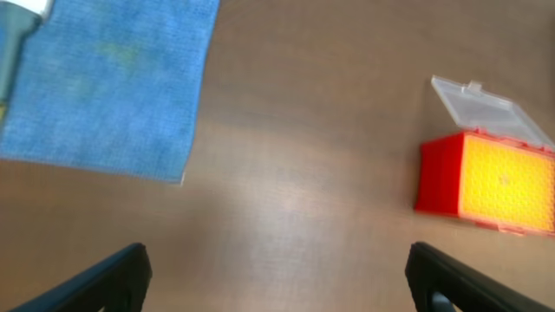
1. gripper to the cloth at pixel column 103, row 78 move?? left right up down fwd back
Left by 16.8 centimeters, up by 2.4 centimeters, forward by 18.3 centimeters
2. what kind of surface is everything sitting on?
a brown, wood-look surface
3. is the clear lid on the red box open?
yes, it's open
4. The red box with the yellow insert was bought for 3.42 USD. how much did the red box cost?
3.42 USD
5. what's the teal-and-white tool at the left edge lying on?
a blue cloth
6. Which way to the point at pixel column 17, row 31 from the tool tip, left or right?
Left
